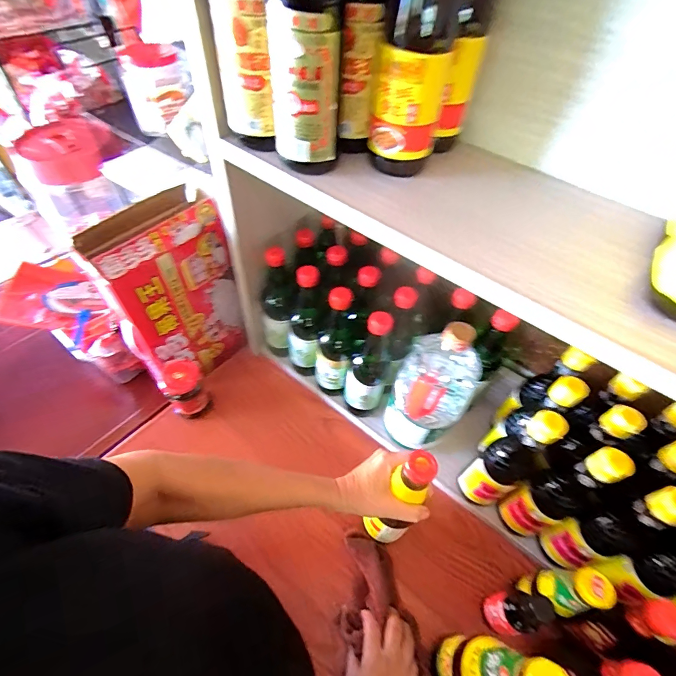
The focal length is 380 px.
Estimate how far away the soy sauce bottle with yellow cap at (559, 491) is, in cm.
52.0
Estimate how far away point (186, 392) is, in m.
0.661
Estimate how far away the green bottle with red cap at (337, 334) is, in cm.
65.4
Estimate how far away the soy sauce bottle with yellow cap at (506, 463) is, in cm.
54.1
